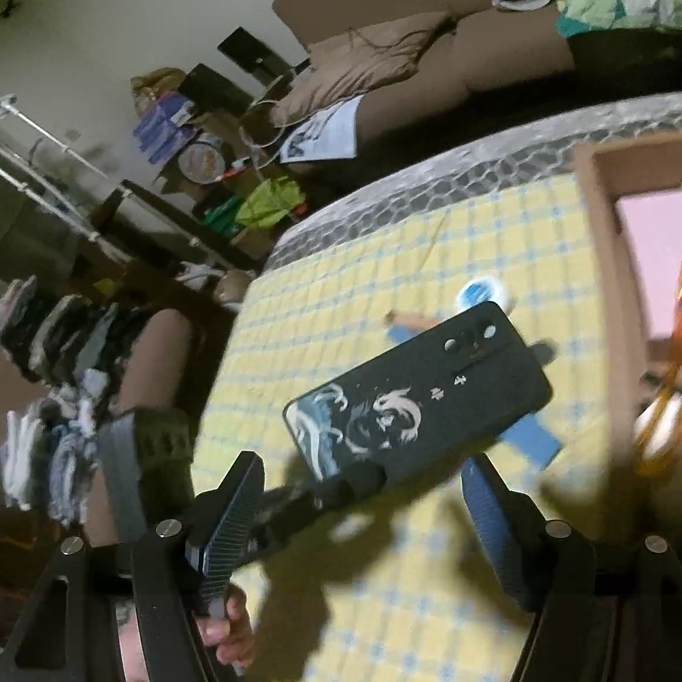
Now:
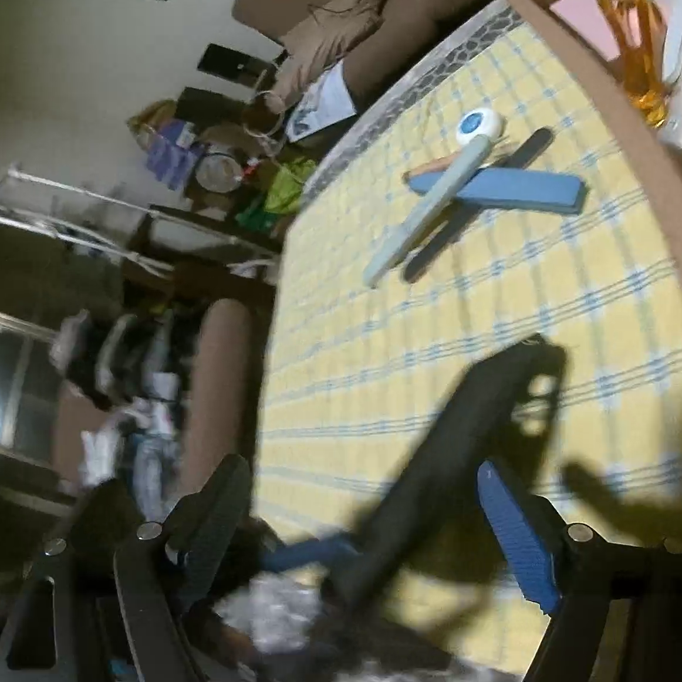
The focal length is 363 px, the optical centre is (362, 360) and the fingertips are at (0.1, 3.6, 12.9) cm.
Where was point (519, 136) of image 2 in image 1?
[519, 332]
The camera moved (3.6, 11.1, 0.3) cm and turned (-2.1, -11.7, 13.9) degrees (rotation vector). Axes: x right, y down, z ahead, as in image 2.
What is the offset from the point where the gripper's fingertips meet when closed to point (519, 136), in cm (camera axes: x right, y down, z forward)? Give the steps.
In image 1: (519, 332)
Lens distortion: too large to triangulate
Depth by eye ≈ 22.1 cm
Right of the camera ≈ 12.1 cm
Down from the camera ≈ -17.2 cm
Offset = (right, down, depth) − fingertips = (12.1, -17.2, 22.1) − (0.1, 3.6, 12.9) = (12.0, -20.8, 9.2) cm
Between the fingers? no
